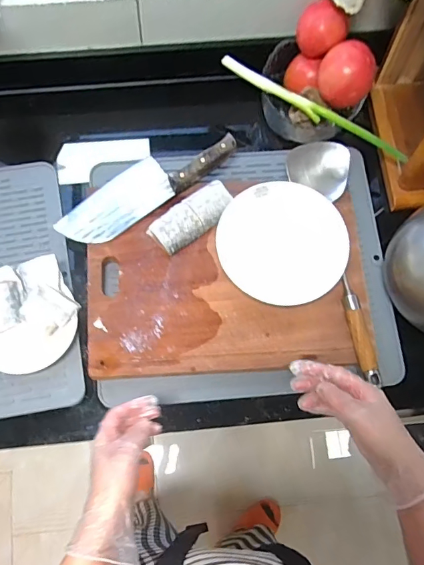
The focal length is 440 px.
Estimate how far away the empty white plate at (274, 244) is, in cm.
63.0
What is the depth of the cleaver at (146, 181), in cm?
65.5
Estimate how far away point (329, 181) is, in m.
0.623
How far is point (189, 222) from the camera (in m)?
0.638
